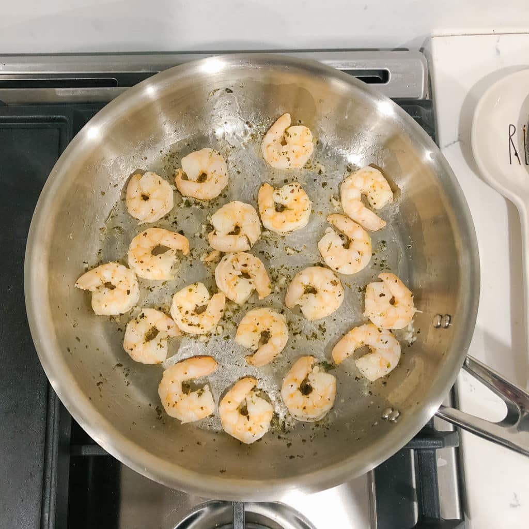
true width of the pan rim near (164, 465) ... 291 millimetres
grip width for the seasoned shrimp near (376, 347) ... 37 millimetres
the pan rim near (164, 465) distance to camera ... 428 millimetres
